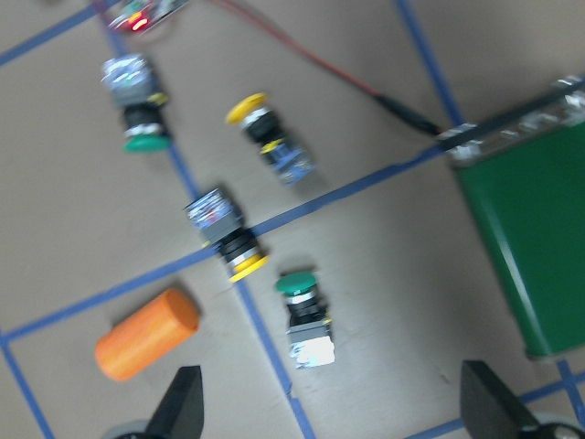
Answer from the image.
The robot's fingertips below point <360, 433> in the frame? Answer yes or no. No
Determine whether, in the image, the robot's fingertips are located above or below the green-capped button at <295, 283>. Below
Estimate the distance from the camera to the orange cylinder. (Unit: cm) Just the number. 35.3
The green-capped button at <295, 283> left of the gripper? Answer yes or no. Yes
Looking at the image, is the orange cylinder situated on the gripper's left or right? left
